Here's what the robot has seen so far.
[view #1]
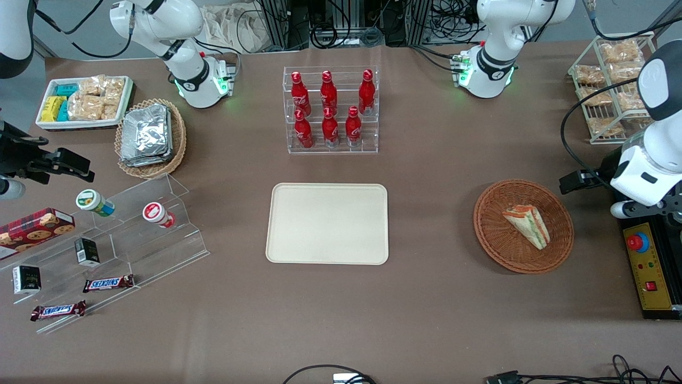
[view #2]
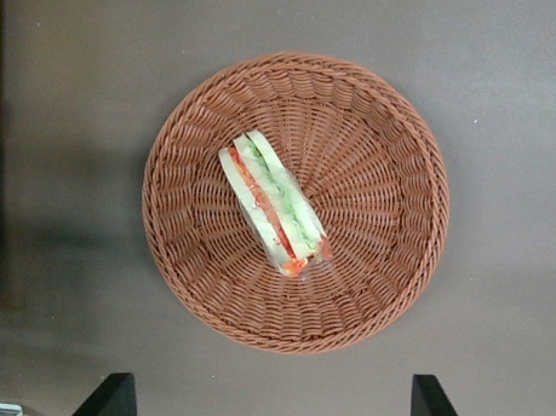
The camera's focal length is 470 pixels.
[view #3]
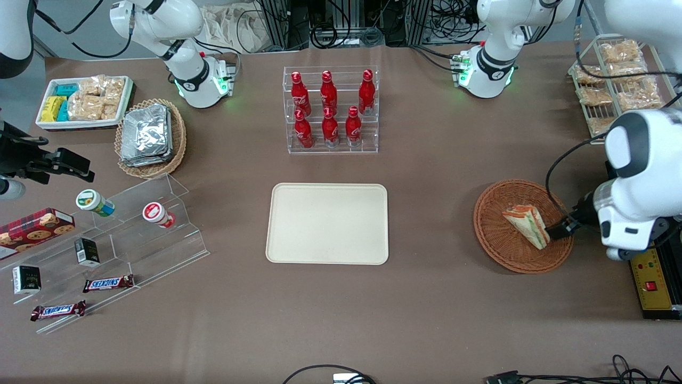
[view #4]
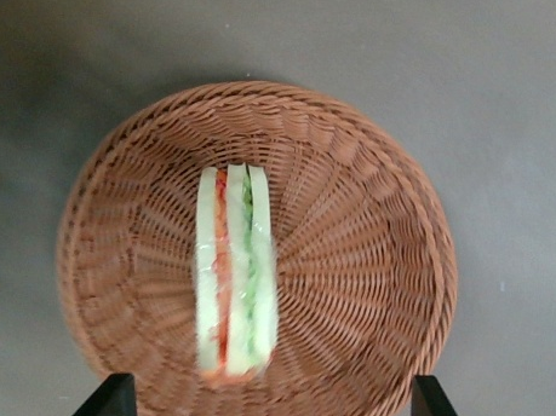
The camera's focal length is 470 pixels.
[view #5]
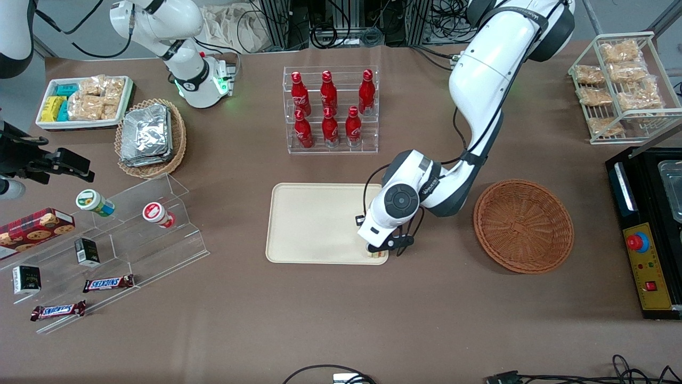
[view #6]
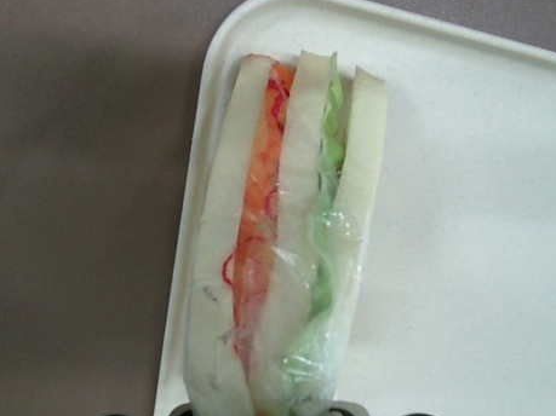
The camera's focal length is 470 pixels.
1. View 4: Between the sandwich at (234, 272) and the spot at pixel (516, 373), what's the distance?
~271 millimeters.
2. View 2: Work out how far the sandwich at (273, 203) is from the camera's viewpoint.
~408 millimeters.
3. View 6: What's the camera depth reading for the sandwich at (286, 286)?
~110 millimeters.
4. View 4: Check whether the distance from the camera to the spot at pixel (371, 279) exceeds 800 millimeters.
No.
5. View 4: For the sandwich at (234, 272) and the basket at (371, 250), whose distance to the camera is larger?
The basket.
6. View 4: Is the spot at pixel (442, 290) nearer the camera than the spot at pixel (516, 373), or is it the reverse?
The spot at pixel (442, 290).
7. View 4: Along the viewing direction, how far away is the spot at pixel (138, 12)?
~365 millimeters.
